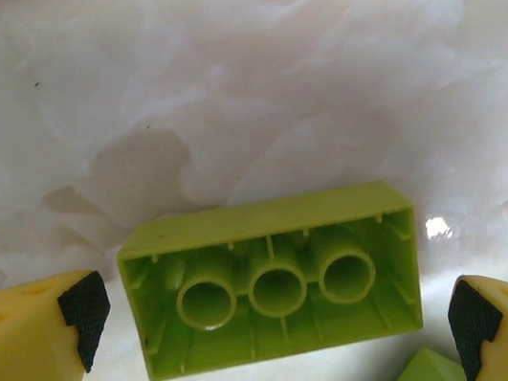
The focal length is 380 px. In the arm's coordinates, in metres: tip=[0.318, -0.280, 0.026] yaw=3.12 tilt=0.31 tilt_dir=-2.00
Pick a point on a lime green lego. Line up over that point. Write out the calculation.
Lime green lego: at (276, 280)
Spot straight below the gripper: (277, 291)
Gap right in the image ≈ 0.000 m
Gap up in the image ≈ 0.004 m
Image right, in the arm's axes = (cos(yaw), sin(yaw)) = (cos(3.12), sin(3.12)) = (-1.000, 0.022)
Image up, in the arm's axes = (-sin(yaw), cos(yaw)) = (-0.022, -1.000)
Move = gap right × image right + gap up × image up = 0.000 × (-1.000, 0.022) + 0.004 × (-0.022, -1.000) = (0.000, -0.004) m
Goal = tip + move = (0.318, -0.280) + (0.000, -0.004) = (0.318, -0.284) m
Distance to move = √(0.000² + (-0.004)²) = 0.004 m
Lined up already (within 0.02 m)? 0.004 < 0.02, so yes
